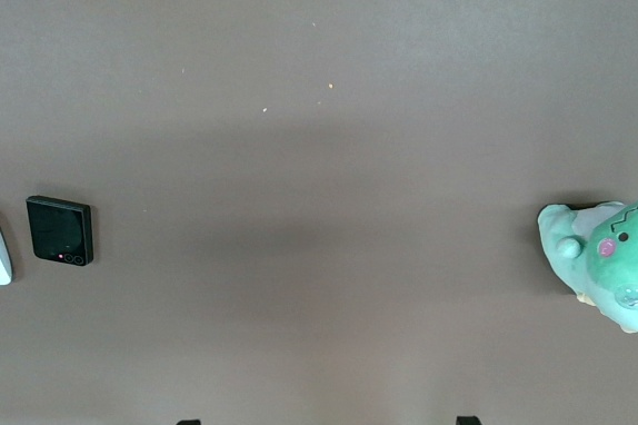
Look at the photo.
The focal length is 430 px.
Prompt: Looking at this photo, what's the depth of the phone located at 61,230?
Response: It's about 54.7 cm away.

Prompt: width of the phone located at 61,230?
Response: roughly 7.7 cm

